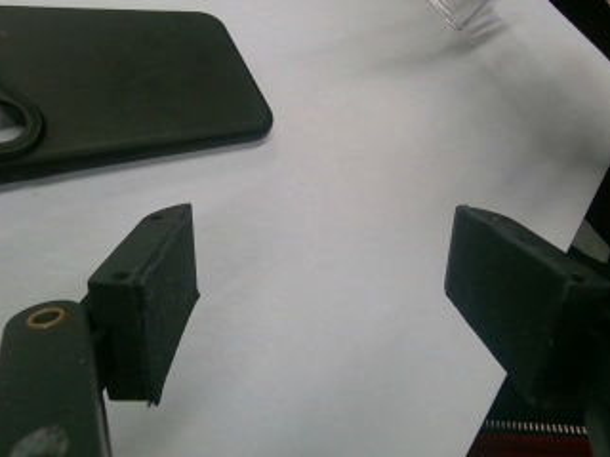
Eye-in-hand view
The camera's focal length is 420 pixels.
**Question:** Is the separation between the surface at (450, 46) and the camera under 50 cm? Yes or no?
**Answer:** yes

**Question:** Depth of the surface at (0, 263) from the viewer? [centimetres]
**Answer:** Looking through the camera, the surface at (0, 263) is about 12.9 cm away.

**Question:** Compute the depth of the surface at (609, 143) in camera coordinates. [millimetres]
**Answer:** In camera coordinates, the surface at (609, 143) has a depth of 391 mm.

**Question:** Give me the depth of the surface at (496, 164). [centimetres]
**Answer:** The camera is separated from the surface at (496, 164) by 29.3 cm.

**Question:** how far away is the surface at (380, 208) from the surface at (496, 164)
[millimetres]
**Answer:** In the real scene, the surface at (496, 164) and the surface at (380, 208) are separated by 121 mm, point to point.

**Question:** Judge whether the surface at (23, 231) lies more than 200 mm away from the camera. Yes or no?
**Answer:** no

